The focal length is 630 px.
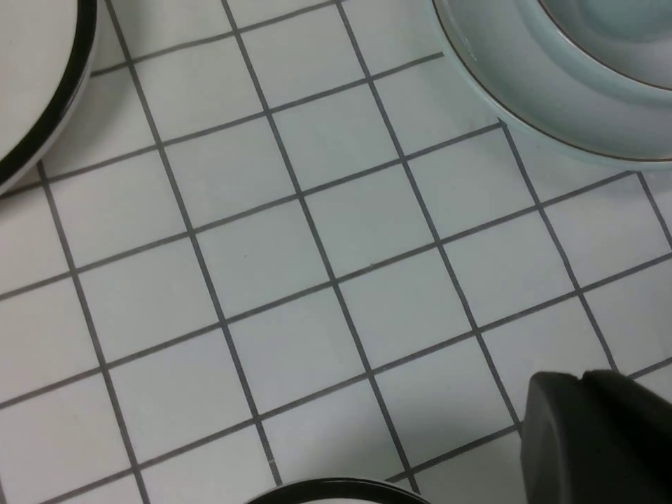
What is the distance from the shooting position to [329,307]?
10.10 inches

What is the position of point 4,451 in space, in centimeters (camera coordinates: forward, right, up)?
(23.3, -12.2, -7.3)

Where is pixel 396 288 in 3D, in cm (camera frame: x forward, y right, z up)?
(26.1, 2.5, -1.5)

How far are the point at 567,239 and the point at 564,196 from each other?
19 mm

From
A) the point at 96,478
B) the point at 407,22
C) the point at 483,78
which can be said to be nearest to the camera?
the point at 96,478

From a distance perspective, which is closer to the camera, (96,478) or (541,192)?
(96,478)

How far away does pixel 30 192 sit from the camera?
25.5 centimetres

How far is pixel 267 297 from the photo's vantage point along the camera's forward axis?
25.5 centimetres

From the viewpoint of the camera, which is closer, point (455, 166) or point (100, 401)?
point (100, 401)

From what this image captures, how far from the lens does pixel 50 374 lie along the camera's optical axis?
0.241 m

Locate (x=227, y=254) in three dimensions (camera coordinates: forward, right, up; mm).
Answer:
(257, -44, -1)

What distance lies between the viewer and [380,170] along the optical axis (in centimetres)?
27.2

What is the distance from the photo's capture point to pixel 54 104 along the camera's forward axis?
241mm

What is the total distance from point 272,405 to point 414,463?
2.35 inches

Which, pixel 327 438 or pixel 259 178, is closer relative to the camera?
pixel 327 438

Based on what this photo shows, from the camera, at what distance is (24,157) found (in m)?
0.234

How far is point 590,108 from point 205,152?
0.163 meters

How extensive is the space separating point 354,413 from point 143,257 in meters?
0.105

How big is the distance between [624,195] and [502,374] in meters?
0.098

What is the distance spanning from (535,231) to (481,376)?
67mm

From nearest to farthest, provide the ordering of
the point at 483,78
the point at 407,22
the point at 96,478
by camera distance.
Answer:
the point at 96,478
the point at 483,78
the point at 407,22

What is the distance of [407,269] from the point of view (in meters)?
0.263

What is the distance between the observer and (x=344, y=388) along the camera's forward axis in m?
0.250
